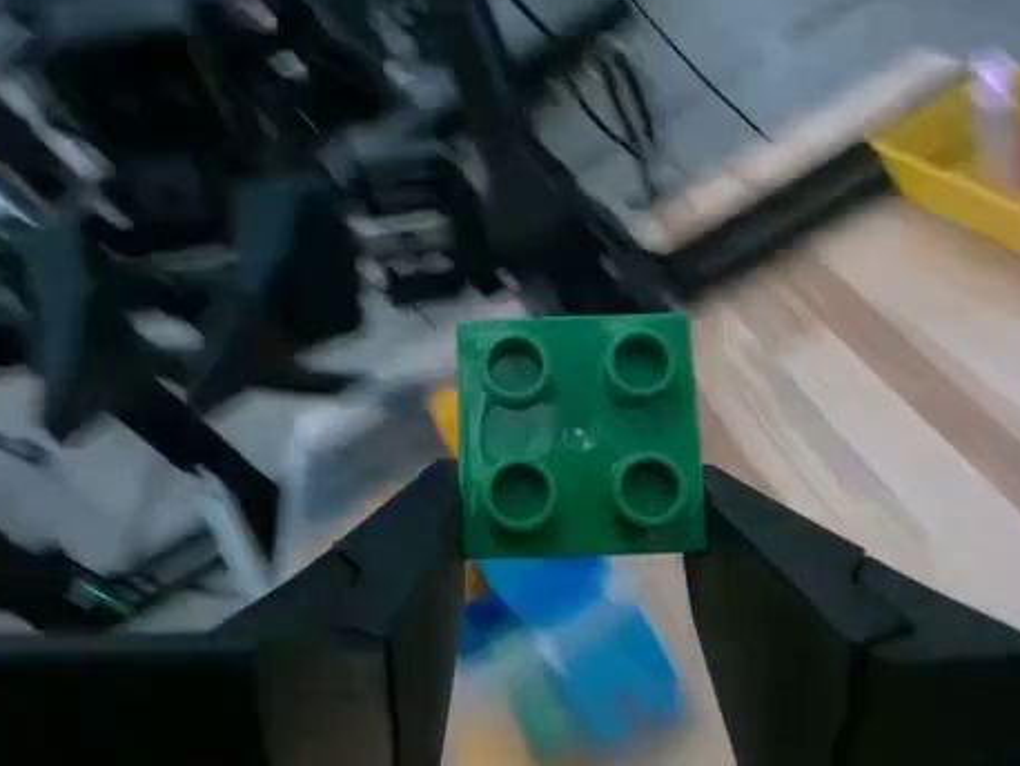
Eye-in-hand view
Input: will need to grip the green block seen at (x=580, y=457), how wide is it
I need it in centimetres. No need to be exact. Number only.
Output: 3
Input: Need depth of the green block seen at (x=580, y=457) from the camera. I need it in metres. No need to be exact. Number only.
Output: 0.09
